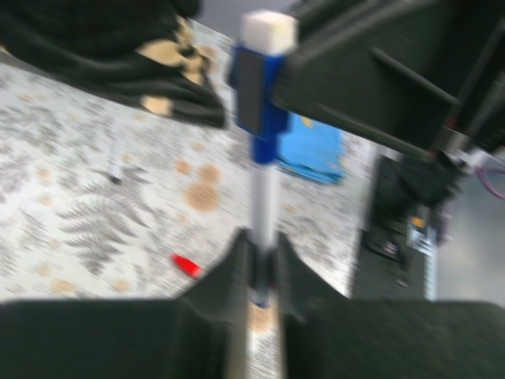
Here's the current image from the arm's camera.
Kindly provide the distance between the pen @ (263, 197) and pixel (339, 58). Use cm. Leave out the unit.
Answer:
4.9
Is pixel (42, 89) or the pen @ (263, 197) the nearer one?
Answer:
pen @ (263, 197)
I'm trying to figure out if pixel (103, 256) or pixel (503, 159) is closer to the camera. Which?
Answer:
pixel (103, 256)
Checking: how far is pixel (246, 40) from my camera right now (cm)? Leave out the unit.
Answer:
8.5
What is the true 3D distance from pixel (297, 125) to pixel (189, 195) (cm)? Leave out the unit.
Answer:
22.6
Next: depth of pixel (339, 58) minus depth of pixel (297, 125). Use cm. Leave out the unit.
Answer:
-48.8
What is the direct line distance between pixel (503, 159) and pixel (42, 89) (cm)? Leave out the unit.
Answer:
87.4
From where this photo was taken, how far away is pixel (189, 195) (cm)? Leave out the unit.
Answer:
47.2
